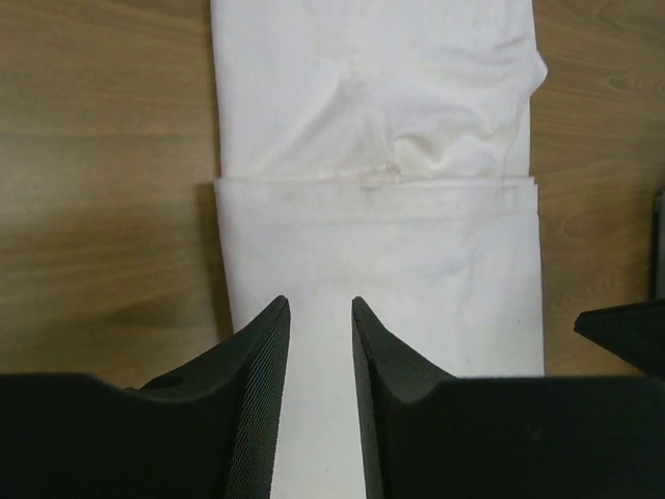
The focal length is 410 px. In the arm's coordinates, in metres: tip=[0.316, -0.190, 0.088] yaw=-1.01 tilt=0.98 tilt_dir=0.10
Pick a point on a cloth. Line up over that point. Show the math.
Cloth: at (375, 182)
Going straight down, the gripper lands at: (252, 288)
Offset right in the picture ≈ 0.078 m
Offset up in the picture ≈ 0.058 m
Picture right, in the arm's axes = (cos(yaw), sin(yaw)) = (cos(-1.01), sin(-1.01)) = (0.532, -0.847)
Picture up, in the arm's axes = (-sin(yaw), cos(yaw)) = (0.847, 0.532)
Move = offset right · picture right + offset up · picture up = 0.078 · (0.532, -0.847) + 0.058 · (0.847, 0.532) = (0.091, -0.035) m
New position = tip + move = (0.316, -0.190) + (0.091, -0.035) = (0.407, -0.225) m
Distance to move = √(0.091² + (-0.035)²) = 0.097 m
Lined up already (within 0.02 m)? 0.097 ≥ 0.02, so no
